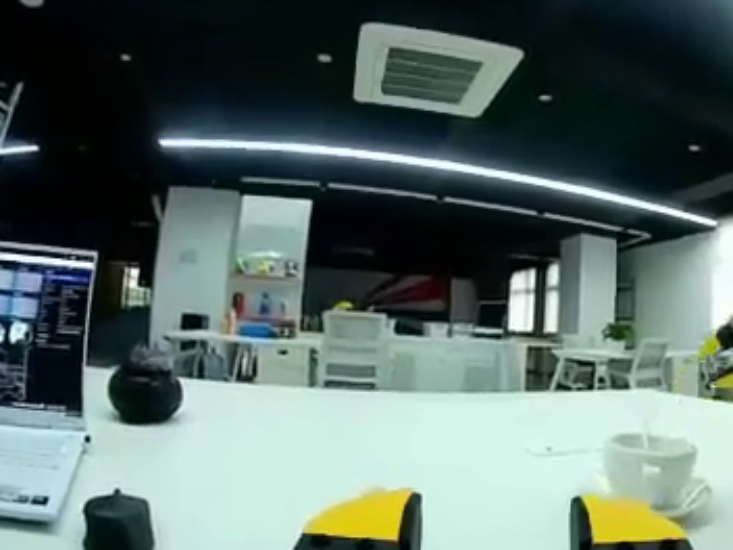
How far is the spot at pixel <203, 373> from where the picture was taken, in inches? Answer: Approximately 173.6 in.
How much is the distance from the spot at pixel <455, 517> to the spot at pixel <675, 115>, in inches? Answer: Around 134.4 in, point to point.
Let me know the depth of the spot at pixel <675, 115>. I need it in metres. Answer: I'd estimate 2.551 m.
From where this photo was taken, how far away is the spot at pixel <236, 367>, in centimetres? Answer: Depth: 460.4 cm.
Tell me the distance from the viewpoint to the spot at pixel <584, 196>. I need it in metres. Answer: Around 4.704 m.
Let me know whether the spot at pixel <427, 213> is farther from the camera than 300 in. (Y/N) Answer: N
